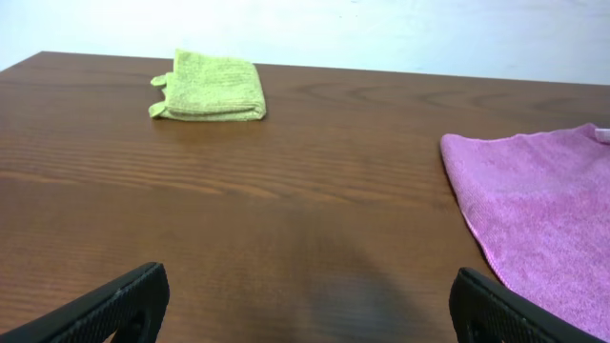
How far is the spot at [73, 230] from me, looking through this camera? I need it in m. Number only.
0.283
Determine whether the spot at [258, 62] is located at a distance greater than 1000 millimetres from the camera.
No
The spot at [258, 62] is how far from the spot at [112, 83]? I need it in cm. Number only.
25.8
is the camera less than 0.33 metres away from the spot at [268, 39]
No
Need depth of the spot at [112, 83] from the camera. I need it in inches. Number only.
19.9
